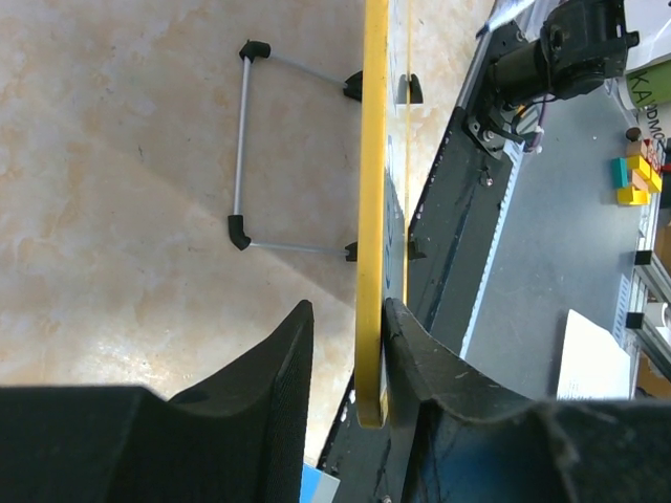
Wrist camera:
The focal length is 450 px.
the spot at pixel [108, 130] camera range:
27.8 cm
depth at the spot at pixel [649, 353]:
78.0 cm
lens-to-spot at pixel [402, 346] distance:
10.5 cm
